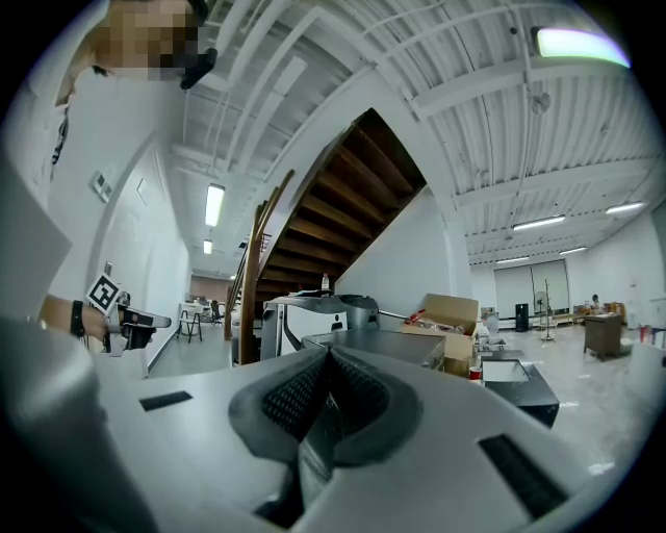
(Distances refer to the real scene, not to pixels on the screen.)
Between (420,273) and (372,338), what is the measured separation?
1255 mm

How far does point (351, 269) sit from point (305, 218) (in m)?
1.094

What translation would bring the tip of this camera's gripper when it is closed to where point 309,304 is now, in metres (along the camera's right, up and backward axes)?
(-0.159, -0.200, -0.997)

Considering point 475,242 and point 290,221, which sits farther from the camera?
point 475,242

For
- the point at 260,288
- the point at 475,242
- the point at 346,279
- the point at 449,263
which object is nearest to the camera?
the point at 449,263

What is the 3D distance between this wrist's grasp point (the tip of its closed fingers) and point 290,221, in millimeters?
1494

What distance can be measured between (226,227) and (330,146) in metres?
2.772

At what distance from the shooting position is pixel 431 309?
1.435 metres

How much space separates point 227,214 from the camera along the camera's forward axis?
2411mm

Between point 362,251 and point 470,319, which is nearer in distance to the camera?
point 470,319

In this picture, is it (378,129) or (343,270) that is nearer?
(378,129)

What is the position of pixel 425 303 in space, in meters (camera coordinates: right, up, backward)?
(0.996, -0.370, -1.534)

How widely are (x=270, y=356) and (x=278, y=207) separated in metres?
1.594

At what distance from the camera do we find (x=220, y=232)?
9.838 feet

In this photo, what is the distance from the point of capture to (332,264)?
2.374 metres

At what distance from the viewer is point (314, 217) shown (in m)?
1.619

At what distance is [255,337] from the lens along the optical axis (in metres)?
1.881

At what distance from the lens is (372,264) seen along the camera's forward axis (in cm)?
213.1

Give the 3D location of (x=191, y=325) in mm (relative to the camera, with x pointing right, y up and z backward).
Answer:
(-2910, -1161, -2500)

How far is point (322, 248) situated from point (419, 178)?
1.530m

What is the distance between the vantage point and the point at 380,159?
1.300m

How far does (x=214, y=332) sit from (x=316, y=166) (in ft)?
14.562

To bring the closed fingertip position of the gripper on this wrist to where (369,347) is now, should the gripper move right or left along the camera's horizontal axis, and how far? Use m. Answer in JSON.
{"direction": "right", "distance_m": 0.170}

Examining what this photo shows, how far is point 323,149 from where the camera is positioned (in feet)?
3.870

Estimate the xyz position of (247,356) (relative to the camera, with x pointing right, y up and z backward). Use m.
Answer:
(-1.047, -1.070, -1.641)

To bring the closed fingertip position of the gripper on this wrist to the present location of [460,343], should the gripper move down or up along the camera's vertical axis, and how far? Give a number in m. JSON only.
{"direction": "down", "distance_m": 0.402}

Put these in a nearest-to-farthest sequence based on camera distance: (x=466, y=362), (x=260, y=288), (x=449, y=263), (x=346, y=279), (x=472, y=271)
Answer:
(x=466, y=362) → (x=449, y=263) → (x=260, y=288) → (x=346, y=279) → (x=472, y=271)
